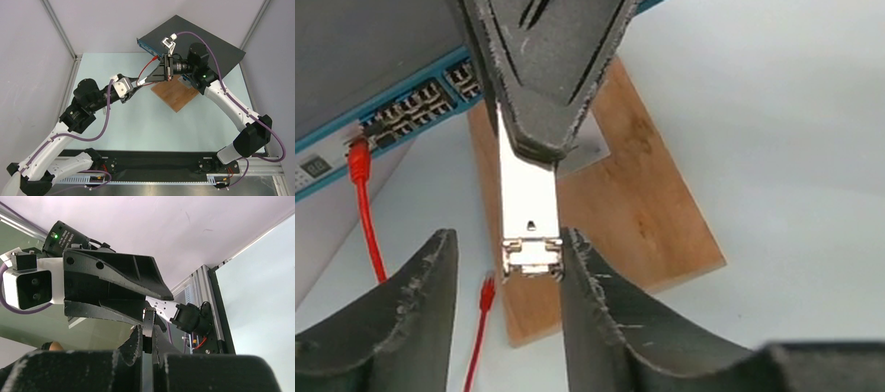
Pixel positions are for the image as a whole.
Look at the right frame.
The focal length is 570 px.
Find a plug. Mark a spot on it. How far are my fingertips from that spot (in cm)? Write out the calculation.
Where the fingertips would meet: pixel (506, 244), depth ≈ 14.9 cm
Plug: pixel (530, 205), depth ≈ 14.5 cm
Ahead = object depth - fingertip depth = 14.5 - 14.9 = -0.4 cm
Right of the fingertips ≈ 0.6 cm
Down from the fingertips ≈ -1.1 cm
Total distance = √(ahead² + right² + down²) = √((-0.4)² + 0.6² + (-1.1)²) = 1.3 cm
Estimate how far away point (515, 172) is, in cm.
14.8
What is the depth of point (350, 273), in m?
0.711
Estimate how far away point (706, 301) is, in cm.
50.6
